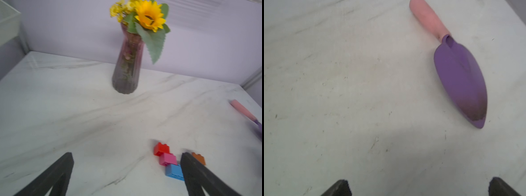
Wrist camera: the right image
Give the depth of point (271, 96) relative to the camera. Roughly is fine.
20 cm
Depth reading at point (347, 74)? Roughly is fine.
21 cm
farther from camera: the purple trowel at (460, 78) or point (456, 179)?
The purple trowel at (460, 78)
i need the depth for point (357, 139)
Roughly is fine.
16 cm
Compared to point (346, 141), how much farther from the lens is point (363, 31)? Roughly is fine.
8 cm
